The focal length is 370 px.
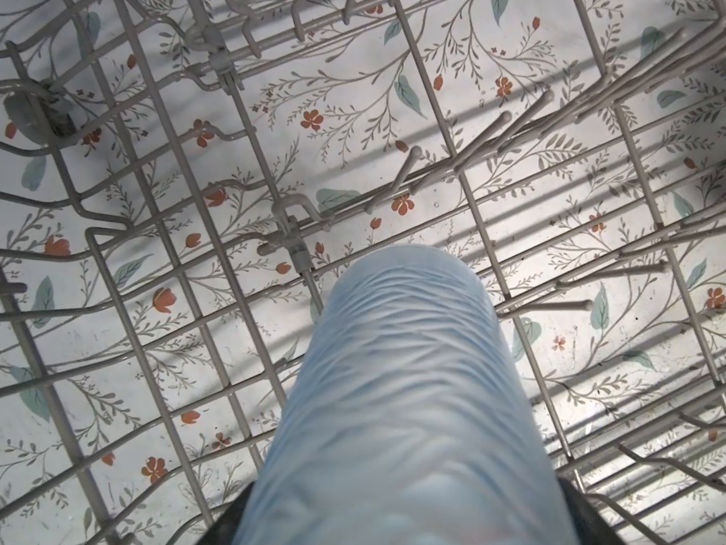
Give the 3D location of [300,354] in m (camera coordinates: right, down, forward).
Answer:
(-0.041, 0.053, 0.260)

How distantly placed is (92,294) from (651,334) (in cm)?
39.0

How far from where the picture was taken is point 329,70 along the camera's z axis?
269 millimetres

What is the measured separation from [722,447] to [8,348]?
50.1 cm

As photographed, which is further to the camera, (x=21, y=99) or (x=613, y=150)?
(x=613, y=150)

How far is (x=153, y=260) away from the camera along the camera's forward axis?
269 mm

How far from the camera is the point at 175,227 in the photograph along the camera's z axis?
0.884ft

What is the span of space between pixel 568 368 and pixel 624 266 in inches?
3.20

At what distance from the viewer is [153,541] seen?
0.258 m

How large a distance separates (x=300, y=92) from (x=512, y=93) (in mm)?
150

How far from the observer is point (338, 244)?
0.861 ft

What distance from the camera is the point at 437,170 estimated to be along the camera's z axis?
0.260 meters

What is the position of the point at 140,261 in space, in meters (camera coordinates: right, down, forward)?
(-0.146, -0.006, 0.269)

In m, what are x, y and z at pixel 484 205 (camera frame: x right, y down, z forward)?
(0.088, -0.044, 0.260)

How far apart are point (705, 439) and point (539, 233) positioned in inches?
7.47

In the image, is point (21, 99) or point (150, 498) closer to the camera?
point (21, 99)

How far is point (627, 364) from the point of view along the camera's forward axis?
249 mm

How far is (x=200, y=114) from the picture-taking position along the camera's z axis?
0.272m

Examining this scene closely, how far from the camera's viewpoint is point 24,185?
27.5cm

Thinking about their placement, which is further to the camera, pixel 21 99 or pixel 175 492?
pixel 175 492

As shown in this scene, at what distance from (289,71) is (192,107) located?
0.225 ft
